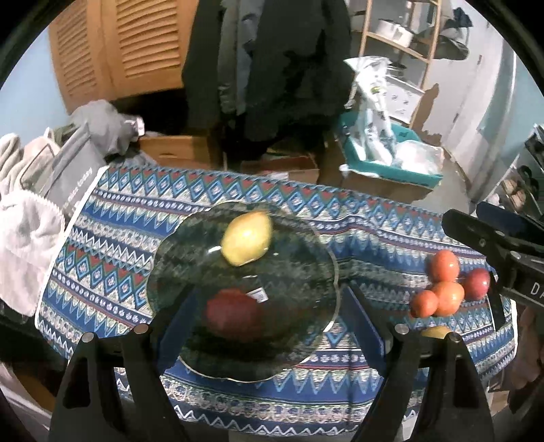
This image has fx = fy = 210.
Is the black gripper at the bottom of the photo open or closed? Open
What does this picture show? Black gripper fingers reach over a table with a patterned cloth, where a dark round dish holds a yellow item and a red item, with more fruit-like items to the right and household clutter behind.
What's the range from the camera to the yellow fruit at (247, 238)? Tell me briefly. The camera sees the yellow fruit at (247, 238) at a depth of 10.4 in.
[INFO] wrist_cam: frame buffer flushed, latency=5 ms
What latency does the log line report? 5 ms
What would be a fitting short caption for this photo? Gripper above a dark dish on a patterned tablecloth
